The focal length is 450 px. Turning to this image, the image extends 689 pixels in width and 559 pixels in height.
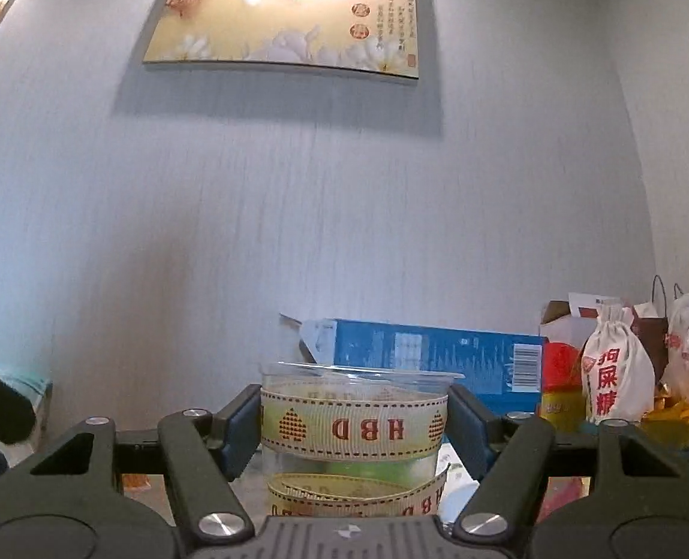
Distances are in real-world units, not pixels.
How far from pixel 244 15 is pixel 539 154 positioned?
2.725 feet

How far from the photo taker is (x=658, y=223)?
0.981m

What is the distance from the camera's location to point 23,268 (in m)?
0.813

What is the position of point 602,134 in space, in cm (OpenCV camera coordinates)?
(73.0, -41.7, 106.7)

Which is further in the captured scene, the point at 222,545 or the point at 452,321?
the point at 452,321

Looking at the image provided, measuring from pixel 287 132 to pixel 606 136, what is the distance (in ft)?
2.891

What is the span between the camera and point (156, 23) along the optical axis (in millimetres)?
992

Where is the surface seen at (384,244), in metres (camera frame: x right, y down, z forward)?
(0.081, -0.073, 0.916)

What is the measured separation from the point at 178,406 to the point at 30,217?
563mm

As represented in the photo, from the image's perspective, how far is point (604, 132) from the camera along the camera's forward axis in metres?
1.070

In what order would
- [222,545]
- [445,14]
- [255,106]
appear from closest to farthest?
[222,545] < [255,106] < [445,14]

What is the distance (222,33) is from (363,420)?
1.120m

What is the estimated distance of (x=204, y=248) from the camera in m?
0.871

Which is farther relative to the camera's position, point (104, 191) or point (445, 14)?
point (445, 14)

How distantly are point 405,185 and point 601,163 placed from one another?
0.579m

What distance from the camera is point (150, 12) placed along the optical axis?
3.283 ft

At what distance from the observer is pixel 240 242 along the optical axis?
883mm

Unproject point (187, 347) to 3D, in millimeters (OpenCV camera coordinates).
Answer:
(-305, 131, 824)

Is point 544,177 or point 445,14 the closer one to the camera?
point 544,177

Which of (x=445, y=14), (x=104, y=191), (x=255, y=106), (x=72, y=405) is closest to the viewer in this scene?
(x=72, y=405)

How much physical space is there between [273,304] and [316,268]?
0.113m

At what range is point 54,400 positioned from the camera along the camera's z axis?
2.495 feet

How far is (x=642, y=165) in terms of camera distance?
1.050 metres
